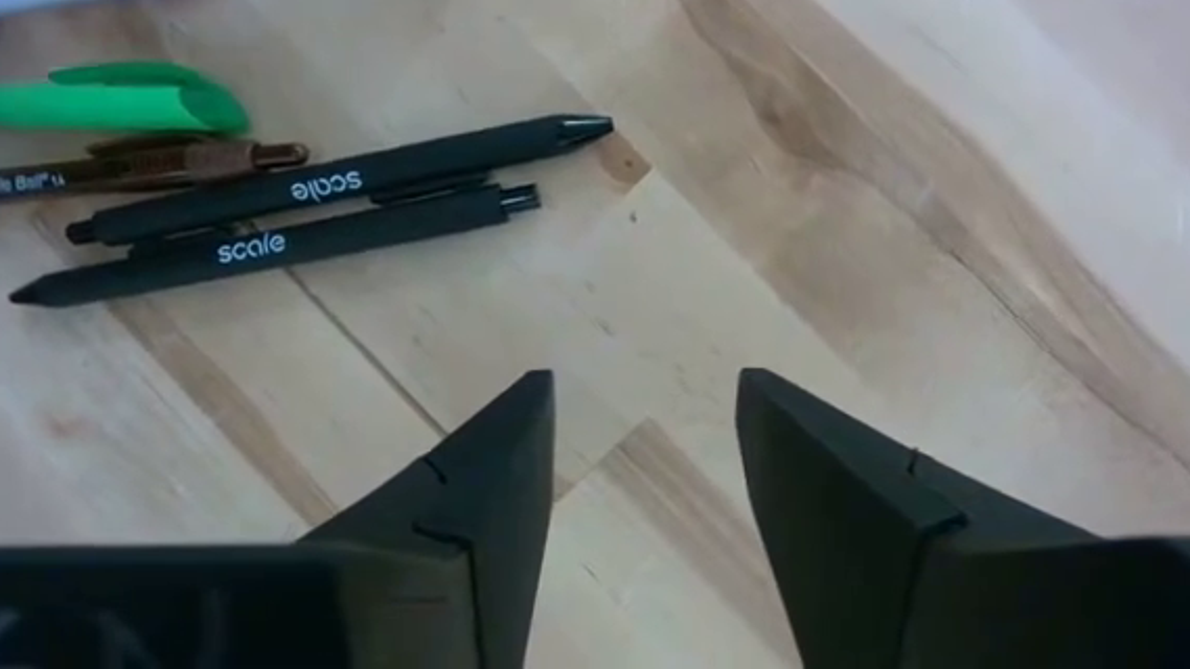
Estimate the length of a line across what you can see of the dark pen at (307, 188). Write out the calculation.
Real size ~ 14.5 cm
Endpoints: (70, 238), (610, 125)
Size in pixels = sqrt((610 - 70)**2 + (238 - 125)**2) = 552 px
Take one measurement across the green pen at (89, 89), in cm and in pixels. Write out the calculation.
Real size ~ 1.6 cm
Endpoints: (89, 128), (90, 67)
Size in pixels = sqrt((90 - 89)**2 + (128 - 67)**2) = 61 px
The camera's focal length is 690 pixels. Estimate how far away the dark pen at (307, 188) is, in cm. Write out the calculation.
Depth = focal length * real size / size in pixels = 690 * 14.5 / 552 = 18.1 cm
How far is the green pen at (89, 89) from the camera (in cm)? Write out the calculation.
Depth = focal length * real size / size in pixels = 690 * 1.6 / 61 = 18.1 cm
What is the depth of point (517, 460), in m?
0.074
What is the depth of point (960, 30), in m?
0.163
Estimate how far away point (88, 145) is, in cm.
17.9
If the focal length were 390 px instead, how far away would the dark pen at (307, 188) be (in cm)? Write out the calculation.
Depth = focal length * real size / size in pixels = 390 * 14.5 / 552 = 10.2 cm
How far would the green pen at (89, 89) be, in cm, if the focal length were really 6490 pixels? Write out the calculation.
Depth = focal length * real size / size in pixels = 6490 * 1.6 / 61 = 170.2 cm
